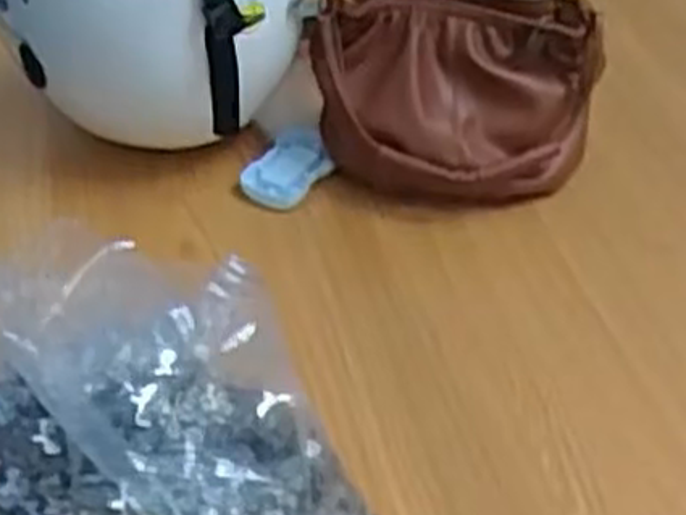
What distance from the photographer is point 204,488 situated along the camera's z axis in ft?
1.85

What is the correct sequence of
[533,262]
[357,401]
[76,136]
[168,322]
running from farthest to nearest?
[76,136]
[533,262]
[357,401]
[168,322]

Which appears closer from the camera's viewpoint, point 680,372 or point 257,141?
point 680,372

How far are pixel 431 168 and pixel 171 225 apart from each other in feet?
0.70

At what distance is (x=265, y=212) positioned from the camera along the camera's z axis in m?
0.94

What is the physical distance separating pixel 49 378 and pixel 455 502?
10.03 inches

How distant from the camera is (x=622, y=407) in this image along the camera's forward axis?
790mm

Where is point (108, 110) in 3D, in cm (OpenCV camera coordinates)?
(-19.2, -12.0, 94.1)

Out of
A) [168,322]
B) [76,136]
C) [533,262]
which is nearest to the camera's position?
[168,322]

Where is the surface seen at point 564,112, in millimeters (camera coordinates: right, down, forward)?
(167, -112, 916)

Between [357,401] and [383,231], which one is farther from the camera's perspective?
[383,231]

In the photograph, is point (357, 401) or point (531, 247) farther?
point (531, 247)

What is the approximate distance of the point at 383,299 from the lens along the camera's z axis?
32.93 inches

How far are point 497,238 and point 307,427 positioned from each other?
0.33 m

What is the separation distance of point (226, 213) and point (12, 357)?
29.3 centimetres

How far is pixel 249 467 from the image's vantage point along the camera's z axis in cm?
57.0

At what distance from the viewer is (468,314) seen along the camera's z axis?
0.83 meters

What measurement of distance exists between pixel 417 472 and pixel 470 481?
1.27 inches

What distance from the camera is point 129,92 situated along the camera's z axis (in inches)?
36.12

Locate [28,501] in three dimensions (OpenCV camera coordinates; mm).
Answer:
(-179, 139, 661)

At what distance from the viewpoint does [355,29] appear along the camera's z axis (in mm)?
917

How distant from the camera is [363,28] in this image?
35.92 inches

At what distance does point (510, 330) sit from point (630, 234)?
137mm
